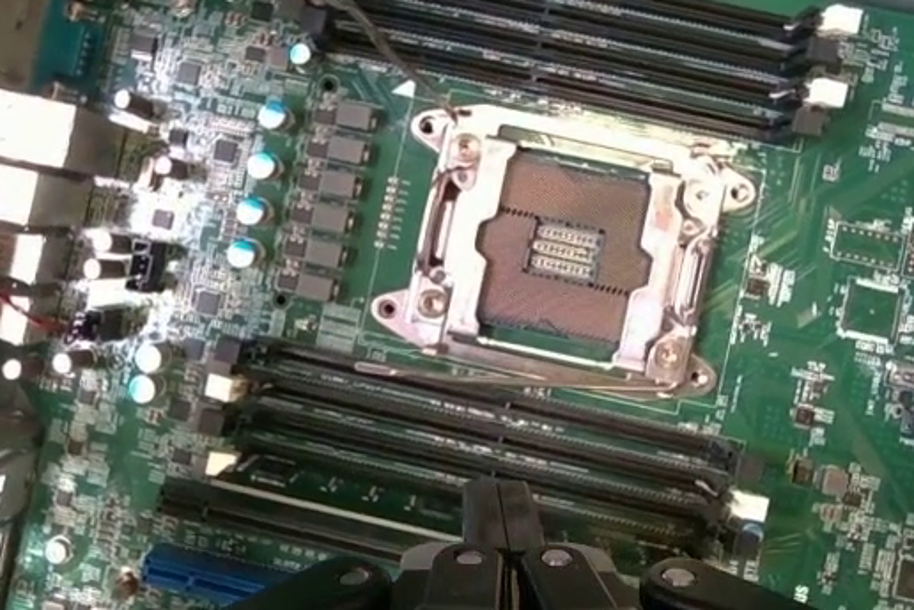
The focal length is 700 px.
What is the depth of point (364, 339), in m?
0.210
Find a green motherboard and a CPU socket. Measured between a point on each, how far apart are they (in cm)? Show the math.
Green motherboard: at (854, 275), depth ≈ 20.4 cm
CPU socket: at (571, 231), depth ≈ 20.7 cm
Difference across the image ≈ 8.5 cm
Depth difference = 20.7 - 20.4 = 0.3 cm
Total distance = √(difference across the image² + depth difference²) = √(8.5² + 0.3²) = 8.5 cm
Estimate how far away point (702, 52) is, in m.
0.203
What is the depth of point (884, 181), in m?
0.205
